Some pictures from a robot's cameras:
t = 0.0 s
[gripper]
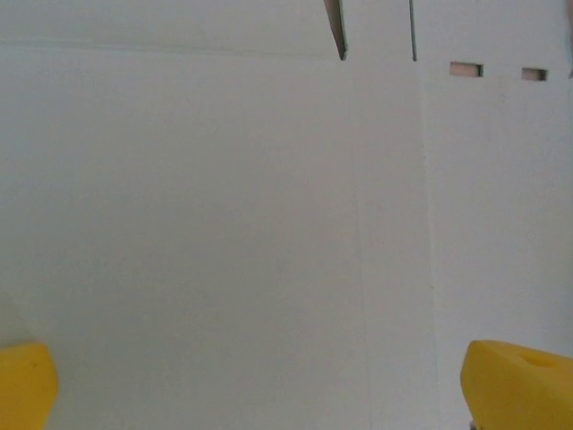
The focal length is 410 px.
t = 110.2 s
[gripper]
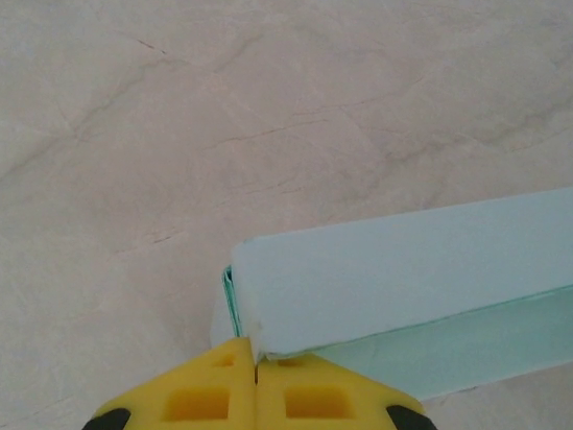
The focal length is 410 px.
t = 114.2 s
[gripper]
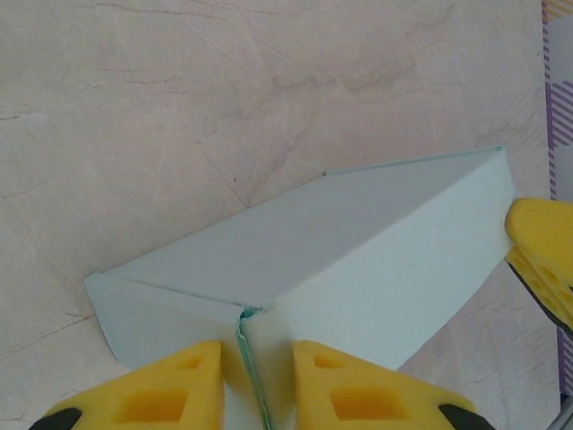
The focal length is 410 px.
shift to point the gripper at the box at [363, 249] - 2.7 cm to the right, 1.7 cm up
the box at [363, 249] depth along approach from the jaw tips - 2.1 cm
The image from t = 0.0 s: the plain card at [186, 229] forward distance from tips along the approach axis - 2.8 cm
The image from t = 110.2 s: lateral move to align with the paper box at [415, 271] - 3.8 cm to the right
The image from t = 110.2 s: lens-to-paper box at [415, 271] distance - 9.7 cm
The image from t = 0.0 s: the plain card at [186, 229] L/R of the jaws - left
